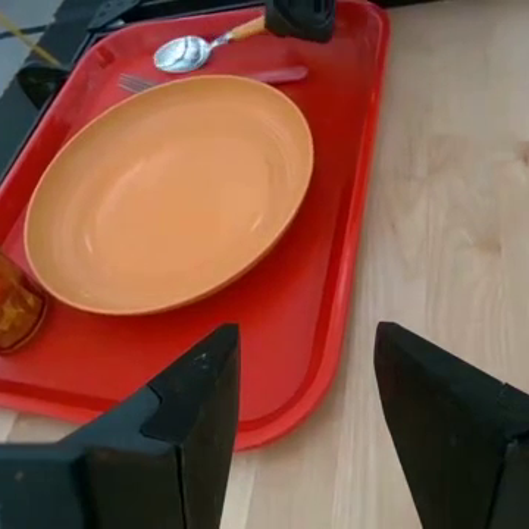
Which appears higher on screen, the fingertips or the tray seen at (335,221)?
the tray seen at (335,221)
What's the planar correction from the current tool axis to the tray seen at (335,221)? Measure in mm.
43 millimetres to the right, then 34 millimetres down
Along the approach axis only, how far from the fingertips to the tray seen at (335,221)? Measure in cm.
~25.7 centimetres
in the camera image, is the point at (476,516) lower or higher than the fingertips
lower
